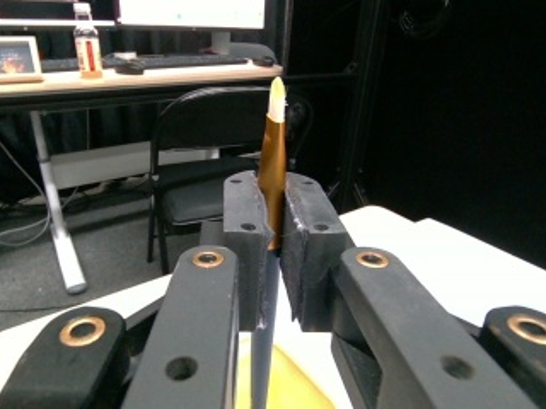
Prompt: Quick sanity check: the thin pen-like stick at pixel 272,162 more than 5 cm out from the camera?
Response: Yes.

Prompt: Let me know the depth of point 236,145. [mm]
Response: Approx. 1017 mm.

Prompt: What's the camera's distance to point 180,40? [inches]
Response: Approx. 65.4 in.

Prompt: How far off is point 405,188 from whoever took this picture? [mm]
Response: Approx. 1350 mm.

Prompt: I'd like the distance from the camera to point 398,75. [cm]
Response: Approx. 127.9 cm.

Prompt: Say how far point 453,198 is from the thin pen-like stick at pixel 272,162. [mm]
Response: Approx. 1232 mm.

